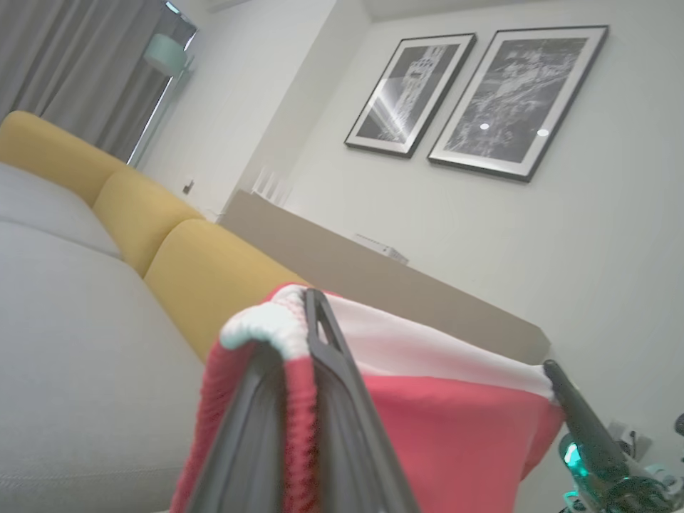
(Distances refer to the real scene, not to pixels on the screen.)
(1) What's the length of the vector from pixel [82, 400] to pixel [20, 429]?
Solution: 0.110 m.
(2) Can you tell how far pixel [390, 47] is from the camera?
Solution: 1.975 m.
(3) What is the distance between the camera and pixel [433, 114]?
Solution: 1.628 m.
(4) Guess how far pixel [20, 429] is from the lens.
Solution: 0.410 m.
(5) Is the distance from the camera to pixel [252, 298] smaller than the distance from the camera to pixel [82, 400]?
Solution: No.
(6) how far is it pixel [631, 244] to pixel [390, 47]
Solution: 1.535 m.
